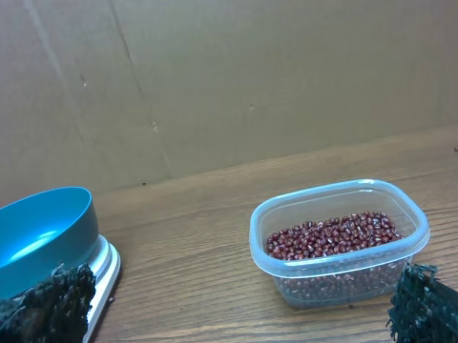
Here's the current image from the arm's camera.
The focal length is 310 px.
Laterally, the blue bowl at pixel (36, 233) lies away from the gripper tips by 29.1 cm left.
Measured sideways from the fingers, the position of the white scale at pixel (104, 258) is 17.6 cm left.
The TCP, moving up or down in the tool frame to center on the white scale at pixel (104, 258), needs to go 18.4 cm down.
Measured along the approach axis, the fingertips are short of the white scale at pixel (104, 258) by 22.4 cm.
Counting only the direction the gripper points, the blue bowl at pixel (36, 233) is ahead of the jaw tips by 27.3 cm.
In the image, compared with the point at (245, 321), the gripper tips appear higher.
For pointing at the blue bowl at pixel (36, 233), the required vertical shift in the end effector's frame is down.
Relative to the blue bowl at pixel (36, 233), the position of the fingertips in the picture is lower.
